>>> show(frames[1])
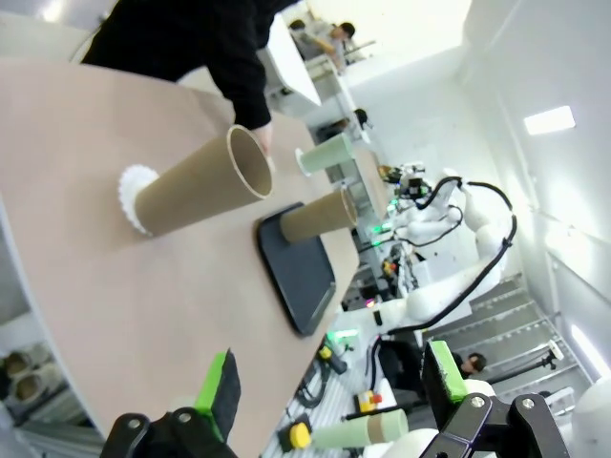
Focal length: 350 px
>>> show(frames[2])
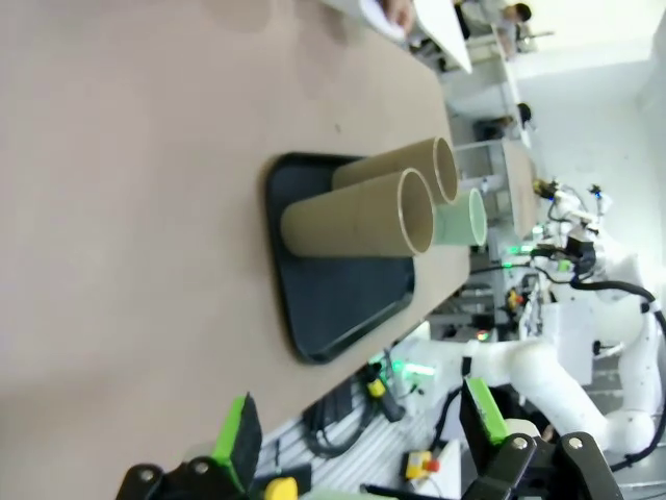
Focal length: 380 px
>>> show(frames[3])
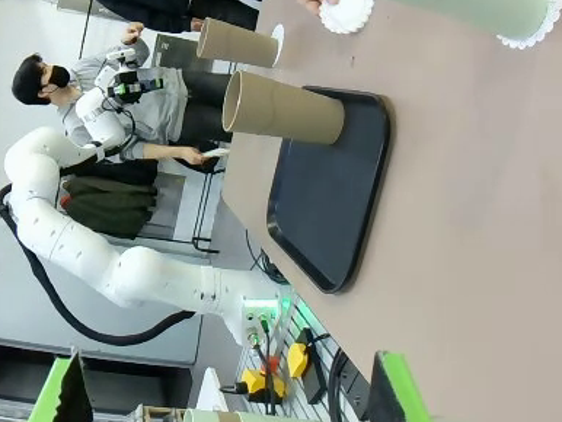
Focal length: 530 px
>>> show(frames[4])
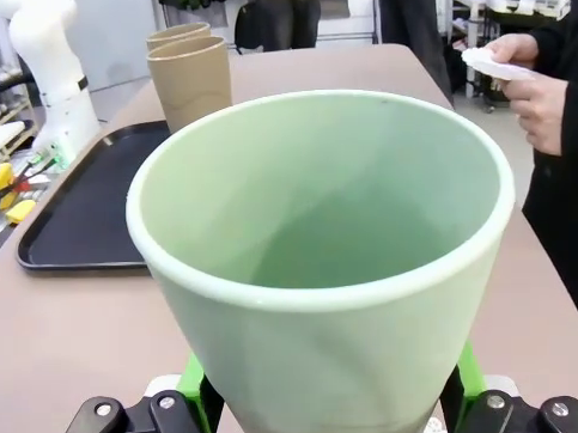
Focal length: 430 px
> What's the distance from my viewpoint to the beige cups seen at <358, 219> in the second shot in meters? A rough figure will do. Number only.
0.4
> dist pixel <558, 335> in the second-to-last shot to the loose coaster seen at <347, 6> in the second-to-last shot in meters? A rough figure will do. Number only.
0.6
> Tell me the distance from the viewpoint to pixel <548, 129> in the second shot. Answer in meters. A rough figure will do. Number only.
4.3
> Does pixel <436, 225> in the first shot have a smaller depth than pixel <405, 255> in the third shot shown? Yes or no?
No.
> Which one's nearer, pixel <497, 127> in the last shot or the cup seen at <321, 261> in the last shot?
cup seen at <321, 261> in the last shot
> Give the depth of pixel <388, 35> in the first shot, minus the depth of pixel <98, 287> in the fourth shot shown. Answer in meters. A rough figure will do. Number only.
3.5
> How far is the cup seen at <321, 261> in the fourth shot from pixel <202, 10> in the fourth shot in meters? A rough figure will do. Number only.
4.5
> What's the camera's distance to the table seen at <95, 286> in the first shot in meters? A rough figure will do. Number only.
0.3
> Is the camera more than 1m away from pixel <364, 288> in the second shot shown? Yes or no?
No.
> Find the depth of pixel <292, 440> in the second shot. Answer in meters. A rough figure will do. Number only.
0.6
